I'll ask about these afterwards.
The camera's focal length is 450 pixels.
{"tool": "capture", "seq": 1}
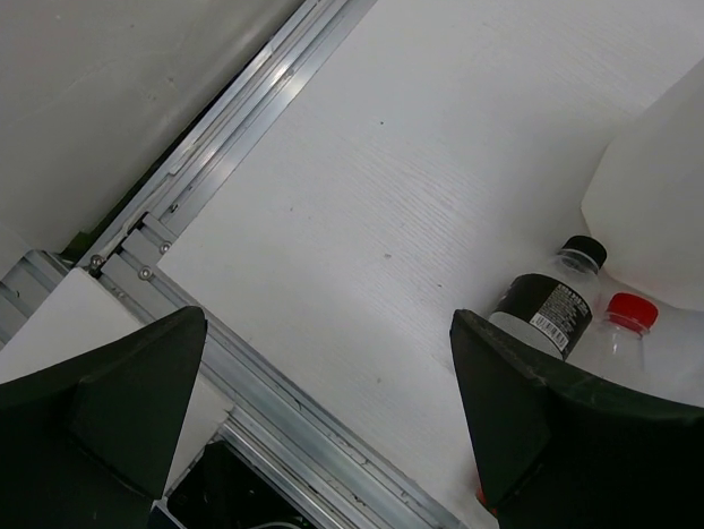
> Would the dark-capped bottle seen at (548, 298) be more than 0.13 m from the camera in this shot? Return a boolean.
True
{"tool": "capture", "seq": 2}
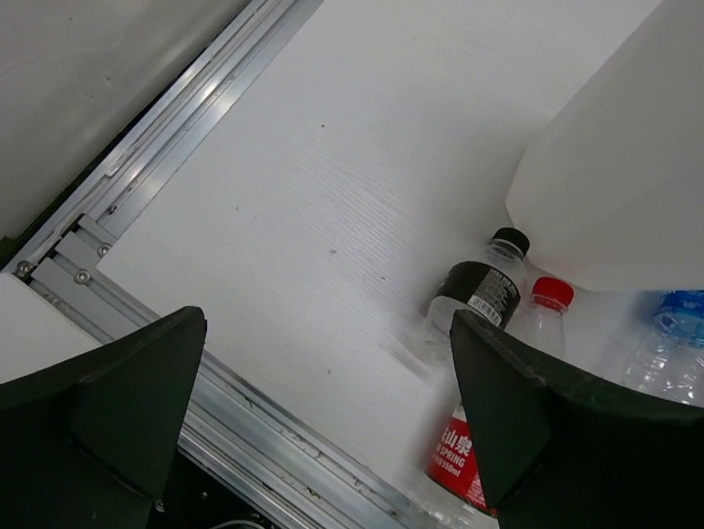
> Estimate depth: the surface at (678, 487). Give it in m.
0.05
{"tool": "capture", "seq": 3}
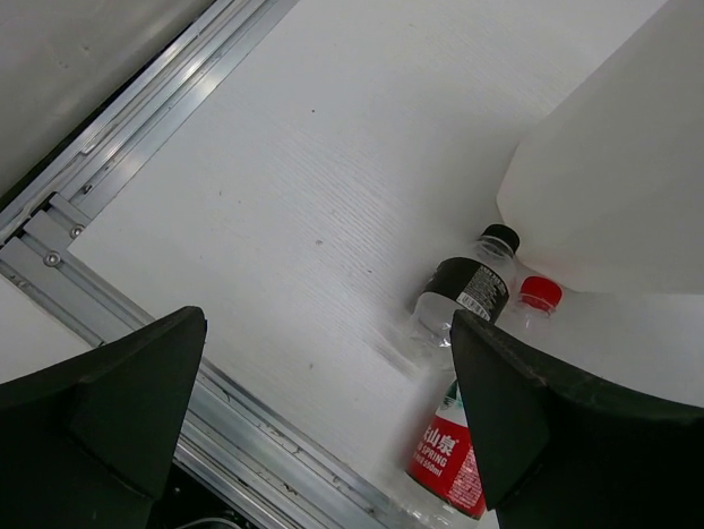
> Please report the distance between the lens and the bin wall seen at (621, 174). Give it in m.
0.24
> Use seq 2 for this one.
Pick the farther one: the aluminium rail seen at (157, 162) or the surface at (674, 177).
aluminium rail seen at (157, 162)
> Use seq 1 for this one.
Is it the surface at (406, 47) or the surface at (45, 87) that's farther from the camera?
surface at (406, 47)
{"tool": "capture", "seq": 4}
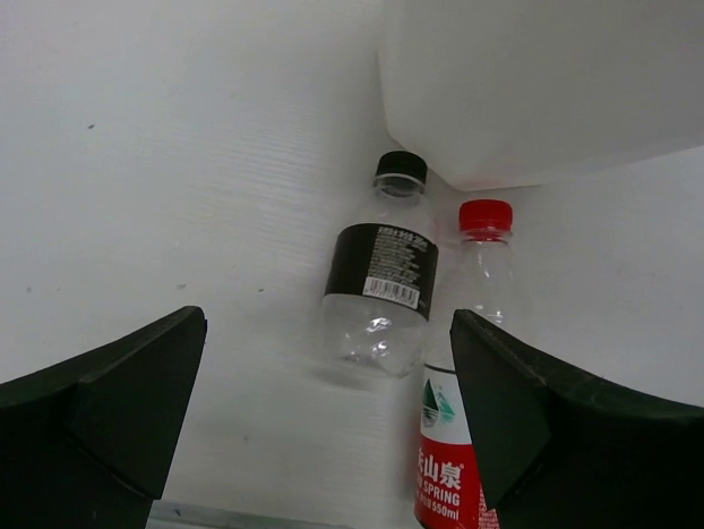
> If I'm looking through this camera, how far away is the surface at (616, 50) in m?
0.12
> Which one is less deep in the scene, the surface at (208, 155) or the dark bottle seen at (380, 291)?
dark bottle seen at (380, 291)
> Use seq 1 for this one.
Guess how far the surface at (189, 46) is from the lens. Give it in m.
0.37
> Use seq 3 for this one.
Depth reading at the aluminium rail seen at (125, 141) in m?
0.38
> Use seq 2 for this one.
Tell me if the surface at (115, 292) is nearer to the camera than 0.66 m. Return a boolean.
True
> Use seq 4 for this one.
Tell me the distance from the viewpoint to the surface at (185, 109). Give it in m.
0.29
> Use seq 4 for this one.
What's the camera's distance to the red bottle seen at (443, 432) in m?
0.24
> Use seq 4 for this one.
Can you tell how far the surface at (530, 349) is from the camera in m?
0.11
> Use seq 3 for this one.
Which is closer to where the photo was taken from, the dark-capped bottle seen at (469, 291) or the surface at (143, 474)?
surface at (143, 474)
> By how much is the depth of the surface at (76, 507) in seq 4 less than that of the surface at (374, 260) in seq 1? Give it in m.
0.30
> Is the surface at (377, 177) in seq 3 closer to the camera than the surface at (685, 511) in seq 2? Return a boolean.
False
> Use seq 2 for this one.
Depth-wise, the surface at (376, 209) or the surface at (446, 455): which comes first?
surface at (446, 455)
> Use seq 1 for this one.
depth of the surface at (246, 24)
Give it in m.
0.41
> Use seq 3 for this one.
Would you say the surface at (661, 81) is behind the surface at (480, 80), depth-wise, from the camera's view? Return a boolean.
False
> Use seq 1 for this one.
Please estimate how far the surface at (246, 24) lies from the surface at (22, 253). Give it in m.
0.29
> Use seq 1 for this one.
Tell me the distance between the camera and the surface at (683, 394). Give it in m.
0.36
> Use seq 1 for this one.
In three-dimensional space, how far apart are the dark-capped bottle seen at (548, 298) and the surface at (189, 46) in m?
0.35
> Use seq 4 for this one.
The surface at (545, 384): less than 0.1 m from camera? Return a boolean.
True
